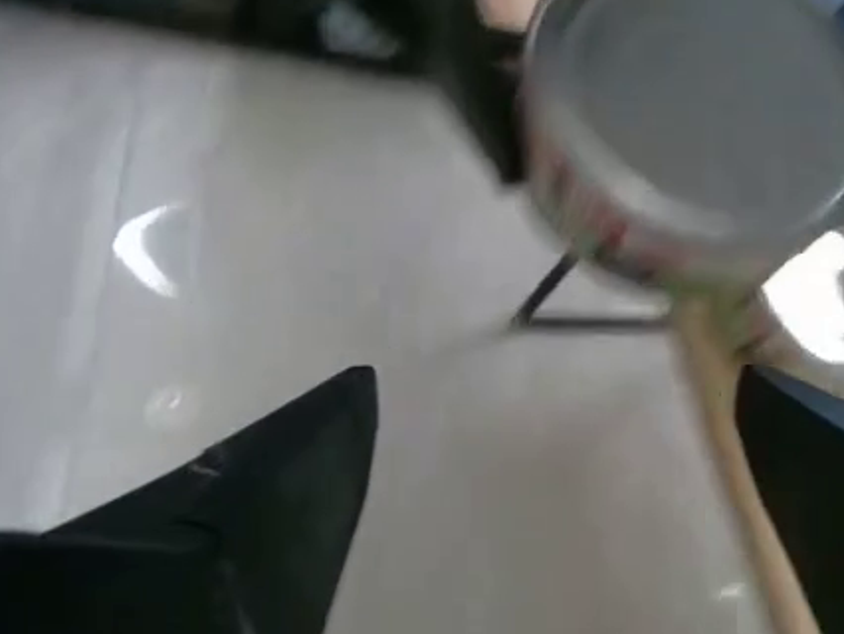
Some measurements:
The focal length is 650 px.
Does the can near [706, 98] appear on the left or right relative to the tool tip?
Right!
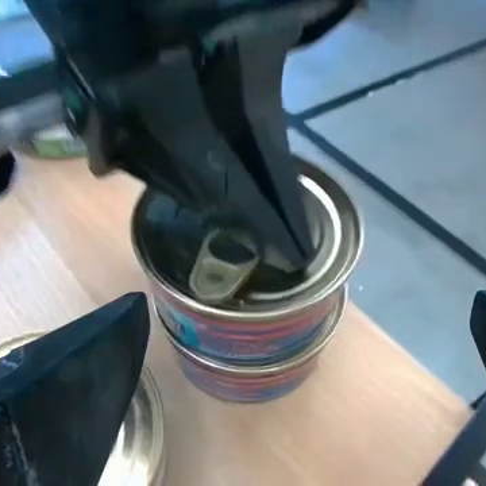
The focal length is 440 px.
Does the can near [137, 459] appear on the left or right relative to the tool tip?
Left!
